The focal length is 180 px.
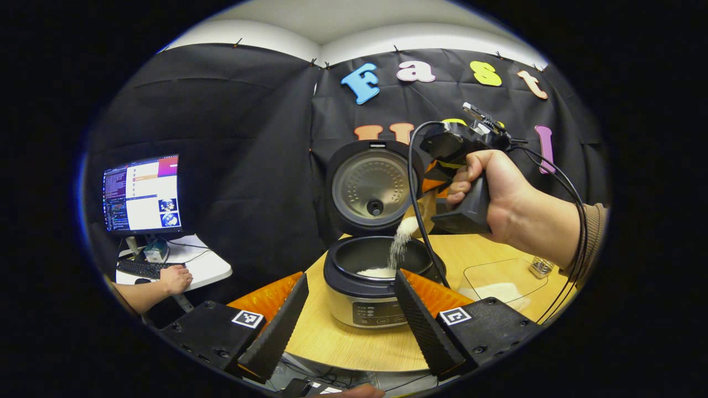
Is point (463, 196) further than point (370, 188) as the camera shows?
No

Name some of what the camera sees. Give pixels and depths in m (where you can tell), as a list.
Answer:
- monitor (141,193)
- rice cooker (371,287): 0.215 m

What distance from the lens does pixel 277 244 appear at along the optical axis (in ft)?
2.71

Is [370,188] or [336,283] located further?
[370,188]

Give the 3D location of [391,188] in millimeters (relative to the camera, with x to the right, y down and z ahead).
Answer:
(86, -29, 382)

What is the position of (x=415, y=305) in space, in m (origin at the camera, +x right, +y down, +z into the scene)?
(0.038, 0.073, 0.084)

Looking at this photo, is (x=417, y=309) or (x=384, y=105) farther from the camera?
(x=384, y=105)

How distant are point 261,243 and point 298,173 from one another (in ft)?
1.50

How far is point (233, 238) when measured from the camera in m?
0.67

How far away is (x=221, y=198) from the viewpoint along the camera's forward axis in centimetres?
63.0

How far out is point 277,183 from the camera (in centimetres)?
81.8

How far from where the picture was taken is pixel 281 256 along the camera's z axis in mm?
838

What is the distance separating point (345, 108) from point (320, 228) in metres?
0.79

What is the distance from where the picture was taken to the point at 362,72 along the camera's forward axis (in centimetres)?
78.9

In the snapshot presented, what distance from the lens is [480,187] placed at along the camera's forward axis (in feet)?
0.44

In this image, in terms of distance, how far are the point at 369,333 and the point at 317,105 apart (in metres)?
1.16

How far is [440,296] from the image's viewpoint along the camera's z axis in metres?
0.09

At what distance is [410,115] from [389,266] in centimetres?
76.4
